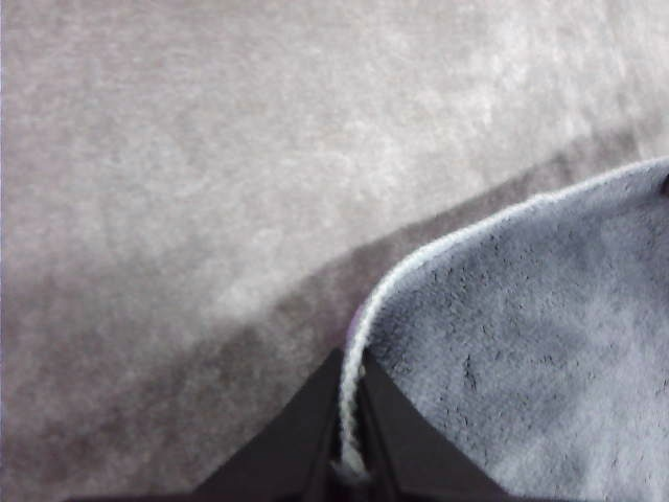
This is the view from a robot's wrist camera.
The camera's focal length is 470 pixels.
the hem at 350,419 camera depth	96 mm
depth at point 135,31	109 mm
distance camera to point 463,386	152 mm
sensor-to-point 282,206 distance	125 mm
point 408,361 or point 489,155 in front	Point 408,361
